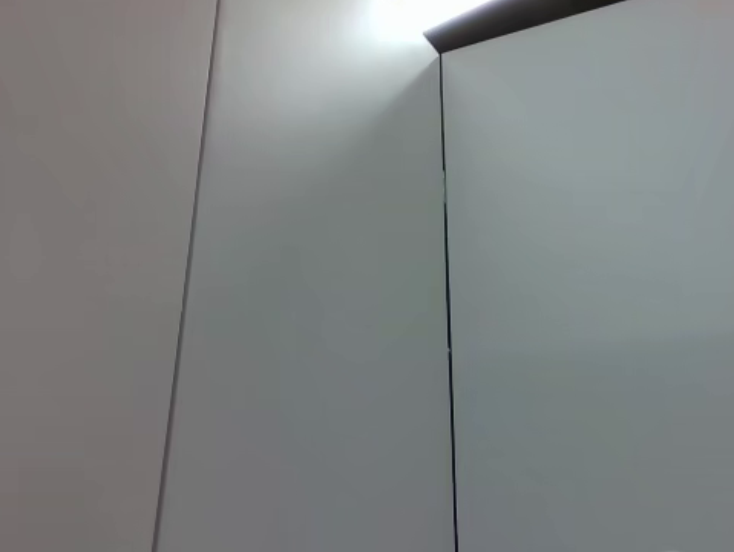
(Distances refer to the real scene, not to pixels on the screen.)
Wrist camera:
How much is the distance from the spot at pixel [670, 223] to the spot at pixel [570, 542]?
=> approximately 13.3 in
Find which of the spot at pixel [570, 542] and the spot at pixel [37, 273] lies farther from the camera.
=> the spot at pixel [570, 542]
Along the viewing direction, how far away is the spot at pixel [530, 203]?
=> approximately 42.2 in
